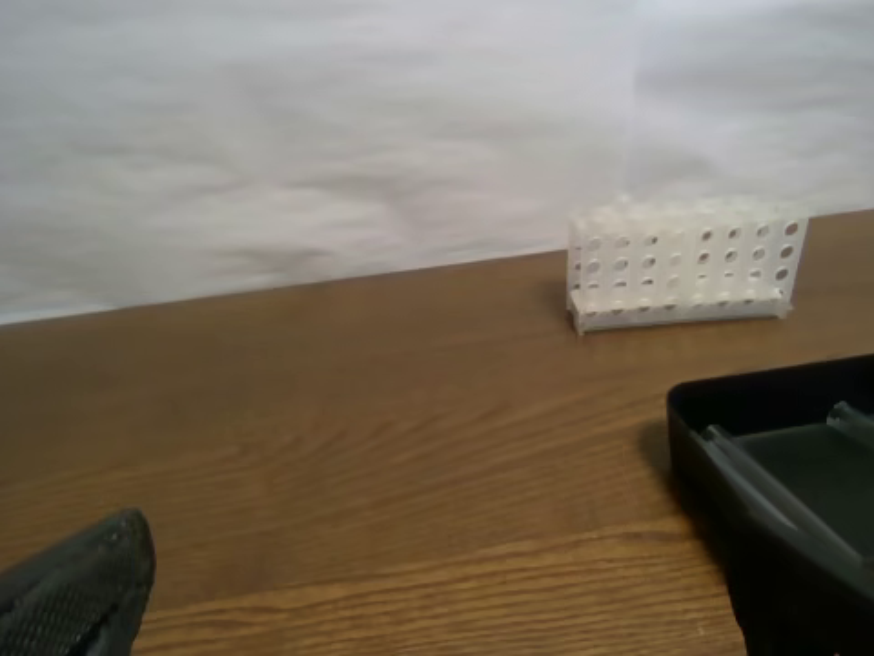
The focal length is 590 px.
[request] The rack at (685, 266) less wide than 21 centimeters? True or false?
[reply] True.
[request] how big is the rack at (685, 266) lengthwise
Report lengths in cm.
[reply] 19.0 centimeters.
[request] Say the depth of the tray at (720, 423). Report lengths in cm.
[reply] 36.0 centimeters.
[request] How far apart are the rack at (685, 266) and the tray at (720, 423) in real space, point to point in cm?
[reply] 16.1 centimeters.
